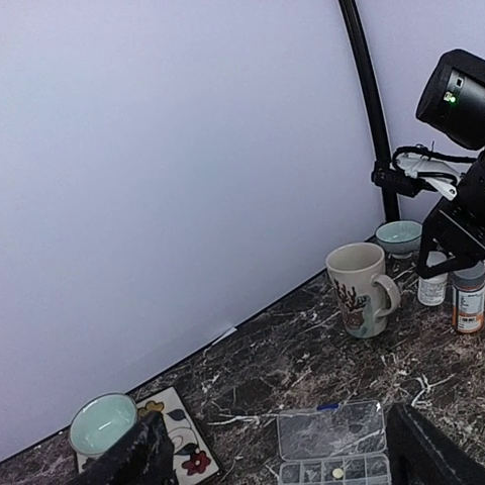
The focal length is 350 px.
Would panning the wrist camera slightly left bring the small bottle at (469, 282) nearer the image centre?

no

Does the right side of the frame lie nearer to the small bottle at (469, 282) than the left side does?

yes

